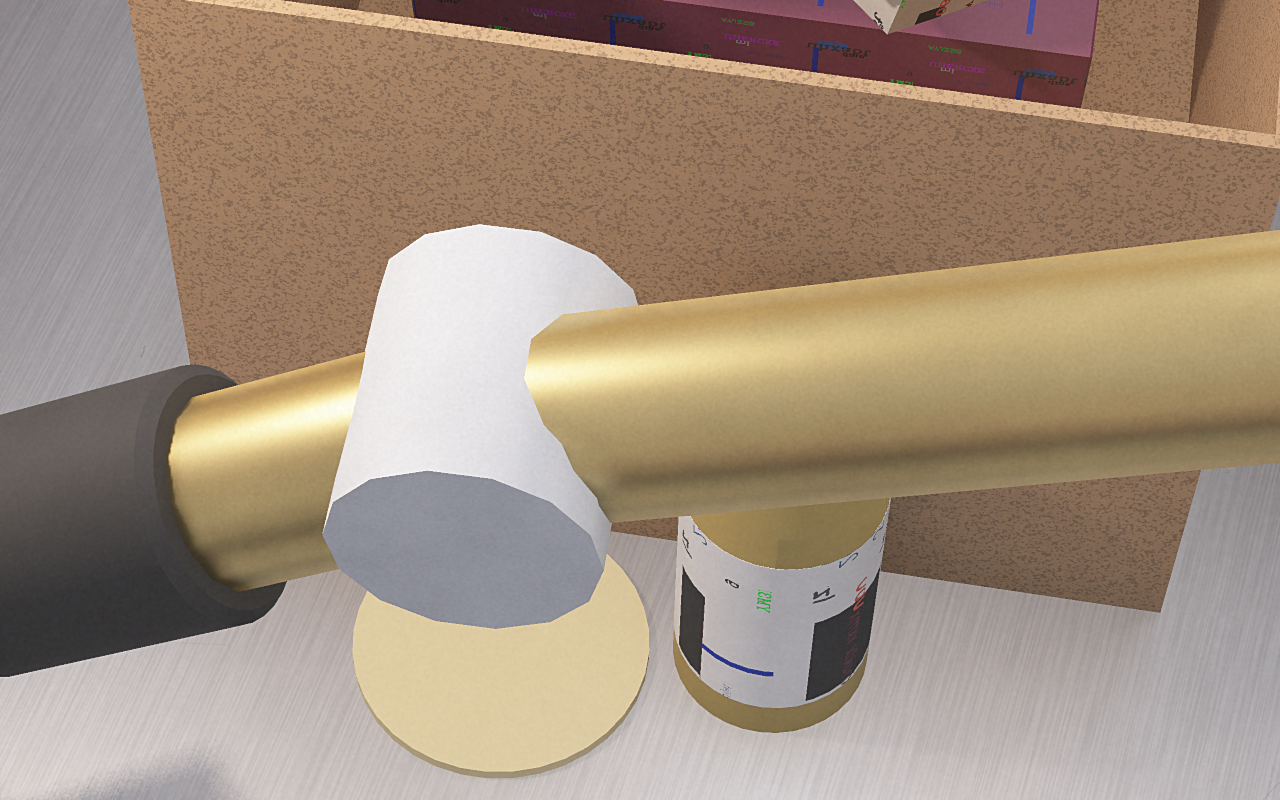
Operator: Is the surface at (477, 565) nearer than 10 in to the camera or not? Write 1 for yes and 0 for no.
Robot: 0
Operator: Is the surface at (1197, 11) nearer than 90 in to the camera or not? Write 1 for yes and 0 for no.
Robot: 1
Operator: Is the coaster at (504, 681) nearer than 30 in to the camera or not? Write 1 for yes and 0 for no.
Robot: 0
